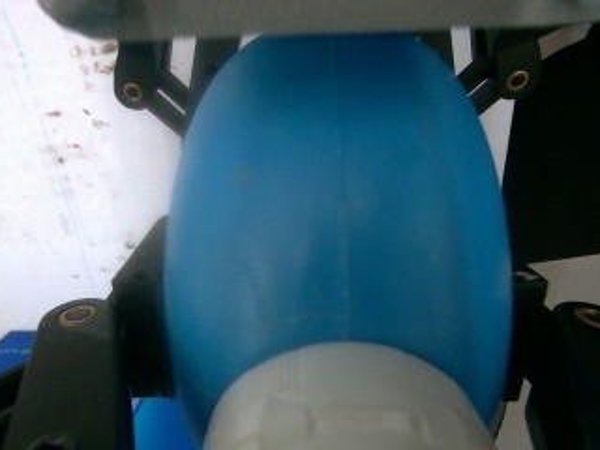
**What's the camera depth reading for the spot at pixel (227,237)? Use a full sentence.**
By my estimate, the spot at pixel (227,237) is 6.5 centimeters from the camera.

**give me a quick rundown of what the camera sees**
A smooth blue plastic object with a white cap-like part sits between black gripper fingers, over a pale surface with some brown specks on the left.

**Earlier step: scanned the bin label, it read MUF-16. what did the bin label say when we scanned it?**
The bin label read MUF-16.

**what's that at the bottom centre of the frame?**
It's a whitish plastic part that looks like a cap.

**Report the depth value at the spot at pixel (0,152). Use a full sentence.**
The camera depth at the spot at pixel (0,152) is 26.9 centimeters.

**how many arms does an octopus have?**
Eight arms

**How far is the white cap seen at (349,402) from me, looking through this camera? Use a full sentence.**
The z-distance from the camera to the white cap seen at (349,402) is 5.2 centimeters.

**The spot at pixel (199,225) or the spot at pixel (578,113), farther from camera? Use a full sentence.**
Ranking the spot at pixel (199,225) and the spot at pixel (578,113) by depth, the farther comes out as the spot at pixel (578,113).

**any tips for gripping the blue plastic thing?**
Grip both sides evenly, don't squeeze hard

